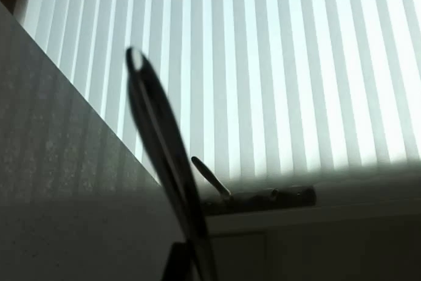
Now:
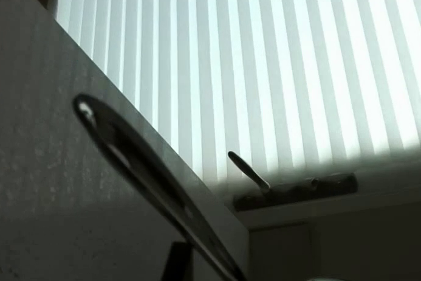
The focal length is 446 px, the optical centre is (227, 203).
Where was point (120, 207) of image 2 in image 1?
[68, 207]
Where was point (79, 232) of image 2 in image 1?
[21, 230]
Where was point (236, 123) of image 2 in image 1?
[202, 129]
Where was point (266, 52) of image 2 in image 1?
[237, 60]
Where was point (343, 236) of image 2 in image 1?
[298, 248]
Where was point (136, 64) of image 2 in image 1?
[106, 62]
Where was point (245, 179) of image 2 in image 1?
[206, 185]
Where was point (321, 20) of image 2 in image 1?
[292, 35]
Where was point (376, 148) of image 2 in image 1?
[336, 163]
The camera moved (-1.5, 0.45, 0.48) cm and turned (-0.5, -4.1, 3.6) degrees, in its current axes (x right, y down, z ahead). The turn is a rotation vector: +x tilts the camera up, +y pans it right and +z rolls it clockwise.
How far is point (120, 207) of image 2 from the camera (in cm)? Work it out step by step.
In image 1: (68, 207)
Lens distortion: small
Without the rotation = (68, 207) rotated by (0.5, 4.1, -3.6) degrees = (104, 212)
Parallax in x = 104 − 120 = -16 px
Pixels from centre = 104 − 227 = -123 px
Depth = (focal length × move right − pixels from centre × move ahead) / parallax = (446 × (-1.5) − (-123) × 0.48) / (-16) = (-669 − (-59.04)) / (-16) = -609.96 / (-16) = 38.1 cm
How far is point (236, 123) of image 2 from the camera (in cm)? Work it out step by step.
In image 1: (202, 129)
Lens distortion: small
Without the rotation = (202, 129) rotated by (0.5, 4.1, -3.6) degrees = (229, 126)
Parallax in x = 229 − 236 = -7 px, too small to triangulate
Estimated depth ≈ 101.0 cm
